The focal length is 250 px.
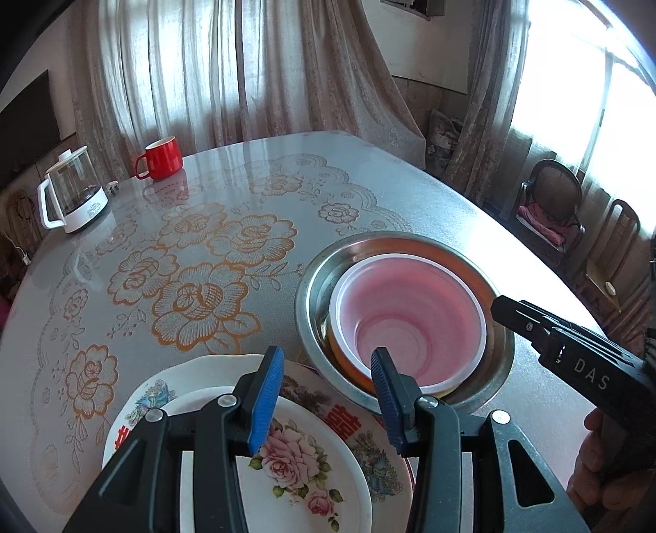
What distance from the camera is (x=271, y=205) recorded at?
0.366 meters

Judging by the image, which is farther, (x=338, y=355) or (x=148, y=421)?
(x=338, y=355)

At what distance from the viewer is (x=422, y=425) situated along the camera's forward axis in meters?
0.068

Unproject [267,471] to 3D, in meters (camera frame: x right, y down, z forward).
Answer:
(-0.038, 0.118, 0.126)

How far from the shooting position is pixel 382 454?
12.0 cm

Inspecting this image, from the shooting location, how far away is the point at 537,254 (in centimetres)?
121.9

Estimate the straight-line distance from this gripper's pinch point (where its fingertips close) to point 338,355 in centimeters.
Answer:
2.3

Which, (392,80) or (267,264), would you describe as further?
(392,80)

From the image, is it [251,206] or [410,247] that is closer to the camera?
[410,247]

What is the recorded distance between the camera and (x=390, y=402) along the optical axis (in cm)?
8.1

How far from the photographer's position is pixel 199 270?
0.882 ft

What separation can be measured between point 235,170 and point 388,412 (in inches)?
20.74

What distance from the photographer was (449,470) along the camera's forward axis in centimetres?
4.5

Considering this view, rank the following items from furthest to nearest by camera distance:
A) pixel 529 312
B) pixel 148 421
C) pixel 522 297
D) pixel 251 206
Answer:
pixel 251 206
pixel 522 297
pixel 529 312
pixel 148 421

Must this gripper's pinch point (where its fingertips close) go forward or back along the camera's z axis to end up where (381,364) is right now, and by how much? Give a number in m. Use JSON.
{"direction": "back", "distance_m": 0.030}

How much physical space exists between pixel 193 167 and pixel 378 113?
1503 millimetres

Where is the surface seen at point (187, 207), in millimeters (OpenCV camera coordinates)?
(-236, -135, 367)

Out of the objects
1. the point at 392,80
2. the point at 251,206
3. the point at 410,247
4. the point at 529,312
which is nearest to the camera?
the point at 529,312

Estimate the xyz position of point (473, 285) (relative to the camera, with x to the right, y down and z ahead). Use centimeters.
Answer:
(13.5, -0.1, 20.2)

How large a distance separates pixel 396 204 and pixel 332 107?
4.599 ft

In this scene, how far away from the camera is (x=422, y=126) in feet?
6.785

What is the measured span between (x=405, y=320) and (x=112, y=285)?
36.1 cm

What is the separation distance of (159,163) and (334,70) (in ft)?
4.578

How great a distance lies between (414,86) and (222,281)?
259.8 centimetres

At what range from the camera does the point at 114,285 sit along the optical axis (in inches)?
9.76

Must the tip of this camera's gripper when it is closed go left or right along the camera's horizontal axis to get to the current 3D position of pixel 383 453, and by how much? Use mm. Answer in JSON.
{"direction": "right", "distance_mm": 34}

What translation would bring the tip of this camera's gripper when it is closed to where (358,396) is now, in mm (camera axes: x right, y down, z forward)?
(18, 27, 2)
